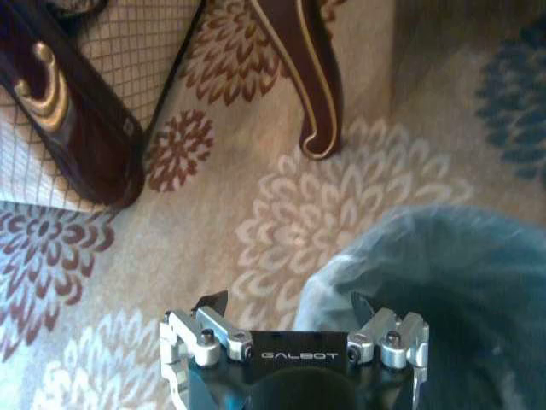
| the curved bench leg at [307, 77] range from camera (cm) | 45 |
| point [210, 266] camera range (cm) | 56 |
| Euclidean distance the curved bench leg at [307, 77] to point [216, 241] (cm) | 30 |
